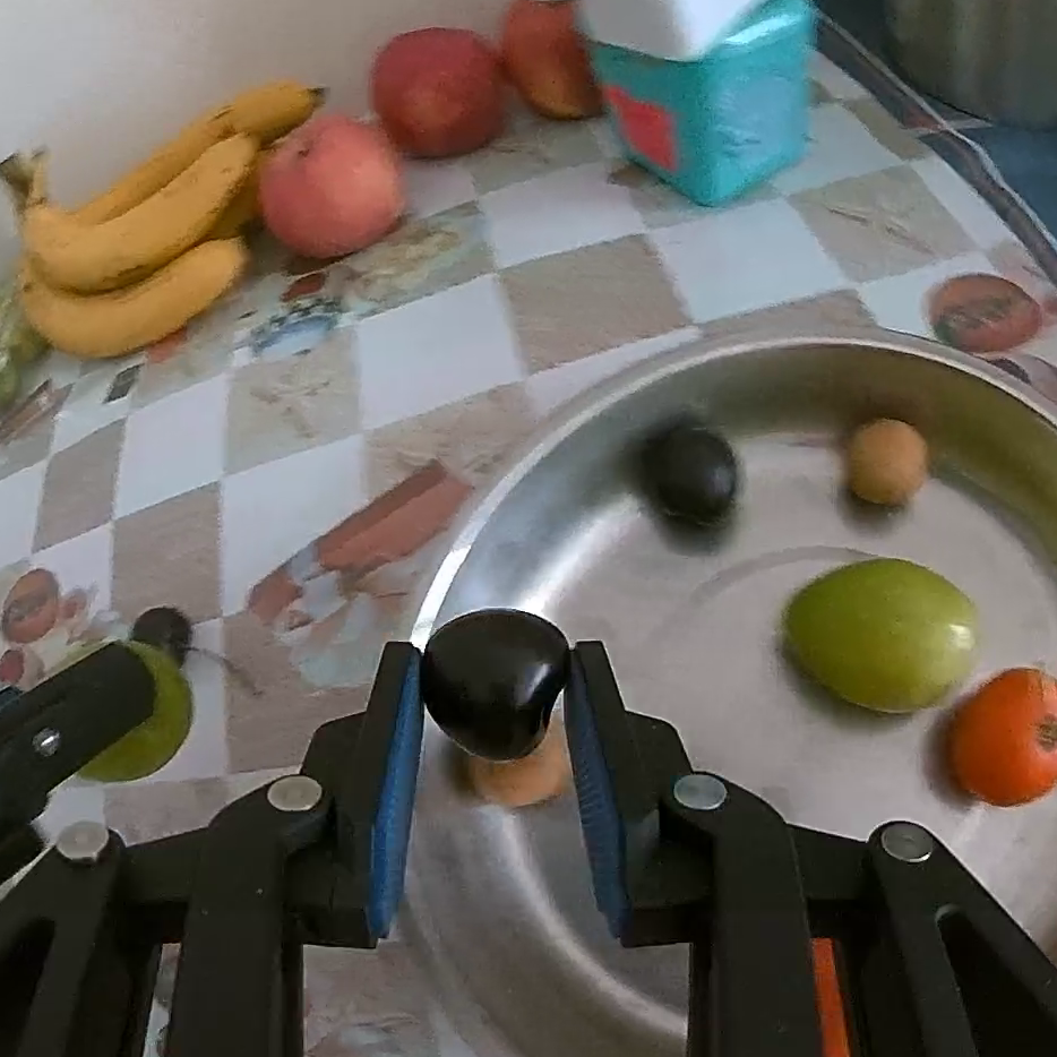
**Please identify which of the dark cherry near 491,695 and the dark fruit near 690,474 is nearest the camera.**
the dark cherry

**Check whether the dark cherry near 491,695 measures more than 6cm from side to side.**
nope

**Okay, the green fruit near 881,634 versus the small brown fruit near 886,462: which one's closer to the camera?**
the green fruit

